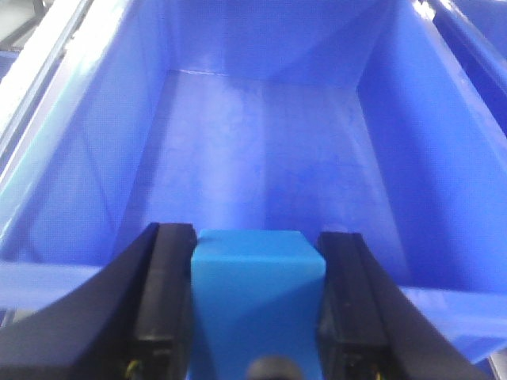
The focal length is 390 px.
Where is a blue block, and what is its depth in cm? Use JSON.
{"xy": [257, 280], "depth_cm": 9.7}
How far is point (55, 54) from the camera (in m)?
0.546
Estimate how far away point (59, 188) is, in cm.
27.1
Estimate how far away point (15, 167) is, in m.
0.245
